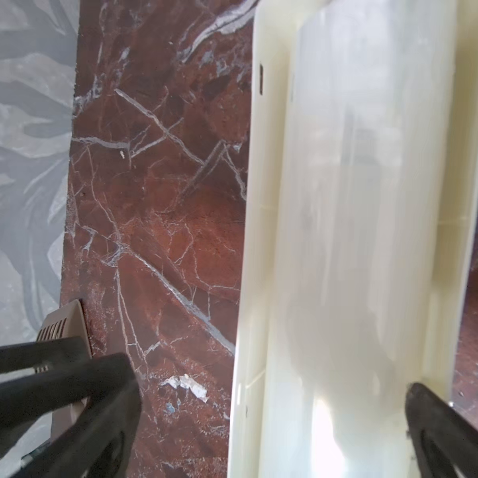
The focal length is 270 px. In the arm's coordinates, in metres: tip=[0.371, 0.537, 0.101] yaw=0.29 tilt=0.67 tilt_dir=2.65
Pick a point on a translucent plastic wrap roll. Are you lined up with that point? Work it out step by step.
Translucent plastic wrap roll: at (372, 68)
Spot straight below the gripper: (337, 325)
Gap right in the image: about 0.029 m
Gap up in the image: about 0.110 m
Image right, in the arm's axes = (cos(yaw), sin(yaw)) = (cos(0.29), sin(0.29)) = (0.958, 0.286)
Image up, in the arm's axes = (-sin(yaw), cos(yaw)) = (-0.286, 0.958)
Move = gap right * image right + gap up * image up = 0.029 * (0.958, 0.286) + 0.110 * (-0.286, 0.958) = (-0.004, 0.114) m
Goal = tip + move = (0.371, 0.537) + (-0.004, 0.114) = (0.367, 0.651) m
Length of the move = sqrt((-0.004)^2 + 0.114^2) = 0.114 m
Lined up (within 0.02 m)? 0.114 >= 0.02, so no
